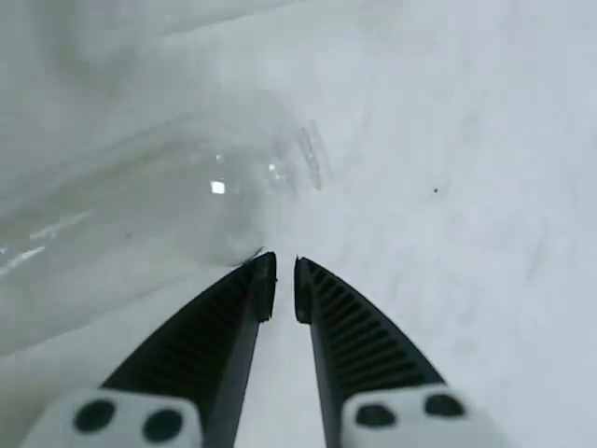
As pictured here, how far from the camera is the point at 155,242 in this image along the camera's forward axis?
0.470 ft

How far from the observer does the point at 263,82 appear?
133 mm

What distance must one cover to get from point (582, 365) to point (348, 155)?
12.0 centimetres

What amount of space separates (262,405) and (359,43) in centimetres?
13.2

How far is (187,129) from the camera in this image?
0.136m

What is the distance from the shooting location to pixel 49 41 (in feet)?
0.421

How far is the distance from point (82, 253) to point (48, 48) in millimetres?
65

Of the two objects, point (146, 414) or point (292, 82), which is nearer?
point (146, 414)

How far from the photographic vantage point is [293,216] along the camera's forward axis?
0.468ft

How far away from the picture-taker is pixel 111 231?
0.141 m

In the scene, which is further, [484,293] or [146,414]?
[484,293]

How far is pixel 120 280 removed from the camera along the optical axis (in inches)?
5.74

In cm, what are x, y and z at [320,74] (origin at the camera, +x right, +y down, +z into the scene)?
(0.4, -4.7, 13.2)

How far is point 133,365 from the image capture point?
0.286 feet

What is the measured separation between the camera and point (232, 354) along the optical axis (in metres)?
0.095

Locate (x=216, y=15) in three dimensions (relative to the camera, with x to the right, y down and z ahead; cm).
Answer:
(-2.7, -6.3, 12.7)

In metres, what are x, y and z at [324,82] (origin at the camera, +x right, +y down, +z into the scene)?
(0.005, -0.045, 0.133)

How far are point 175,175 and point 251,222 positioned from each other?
0.029 meters

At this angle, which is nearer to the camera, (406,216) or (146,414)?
(146,414)

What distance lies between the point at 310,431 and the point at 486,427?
4.11 inches

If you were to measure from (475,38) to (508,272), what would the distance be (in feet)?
0.257
